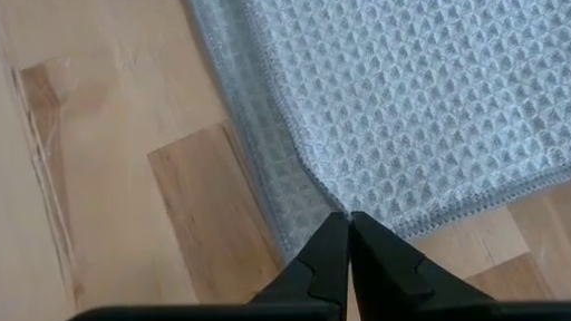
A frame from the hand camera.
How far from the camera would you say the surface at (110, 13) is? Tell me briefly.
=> It's 18.1 centimetres away.
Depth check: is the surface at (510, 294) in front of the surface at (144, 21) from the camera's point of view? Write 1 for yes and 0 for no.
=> 1
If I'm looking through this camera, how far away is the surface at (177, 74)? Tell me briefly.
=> About 17.1 centimetres from the camera.
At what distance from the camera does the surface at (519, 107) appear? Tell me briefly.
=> Somewhere near 13.8 centimetres.
